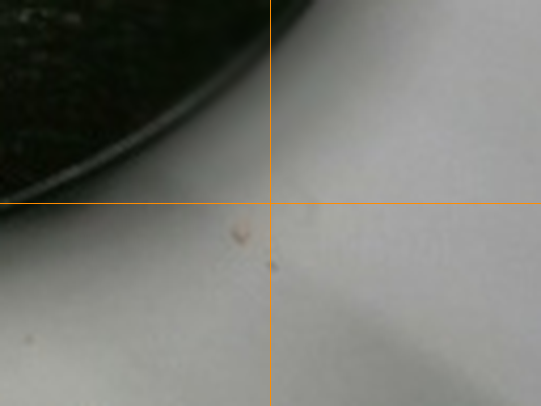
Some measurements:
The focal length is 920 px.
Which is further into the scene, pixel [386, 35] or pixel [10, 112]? pixel [386, 35]
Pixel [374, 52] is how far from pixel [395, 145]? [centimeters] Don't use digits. two centimetres
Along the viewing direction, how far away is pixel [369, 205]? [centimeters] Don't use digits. sixteen centimetres
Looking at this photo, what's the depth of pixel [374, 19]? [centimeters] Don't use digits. seventeen centimetres
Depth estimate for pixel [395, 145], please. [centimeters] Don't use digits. sixteen centimetres
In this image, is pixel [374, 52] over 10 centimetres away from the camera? yes
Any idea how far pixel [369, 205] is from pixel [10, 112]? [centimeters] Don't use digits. six centimetres
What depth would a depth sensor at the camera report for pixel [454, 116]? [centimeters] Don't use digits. sixteen centimetres
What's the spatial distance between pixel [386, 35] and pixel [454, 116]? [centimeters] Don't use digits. two centimetres
